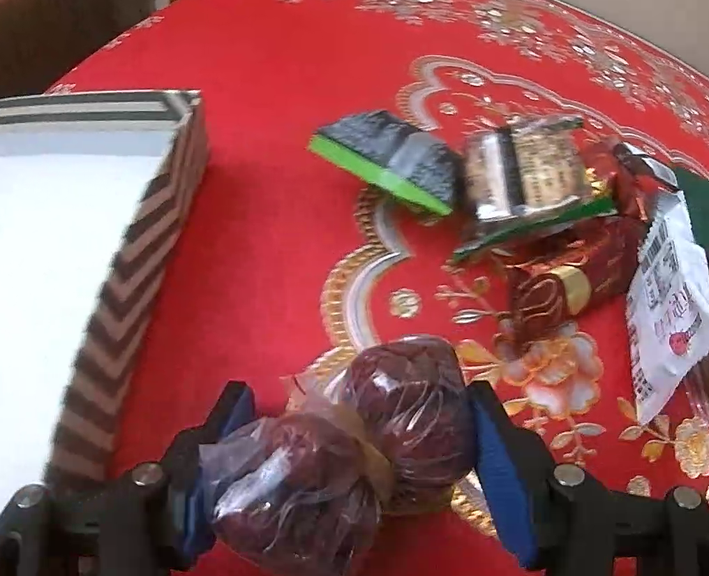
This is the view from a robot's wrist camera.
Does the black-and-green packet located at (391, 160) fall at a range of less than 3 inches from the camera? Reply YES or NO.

NO

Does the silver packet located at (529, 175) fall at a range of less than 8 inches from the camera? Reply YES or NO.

YES

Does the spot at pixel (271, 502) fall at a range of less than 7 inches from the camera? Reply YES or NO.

YES

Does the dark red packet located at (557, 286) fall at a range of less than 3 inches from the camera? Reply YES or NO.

NO

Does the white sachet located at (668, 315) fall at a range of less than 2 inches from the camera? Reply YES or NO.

NO

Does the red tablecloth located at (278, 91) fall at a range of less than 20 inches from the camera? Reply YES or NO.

YES

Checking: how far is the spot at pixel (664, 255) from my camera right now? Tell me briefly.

Somewhere near 5.2 inches.

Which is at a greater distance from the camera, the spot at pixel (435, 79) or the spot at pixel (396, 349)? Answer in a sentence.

The spot at pixel (435, 79) is deeper.

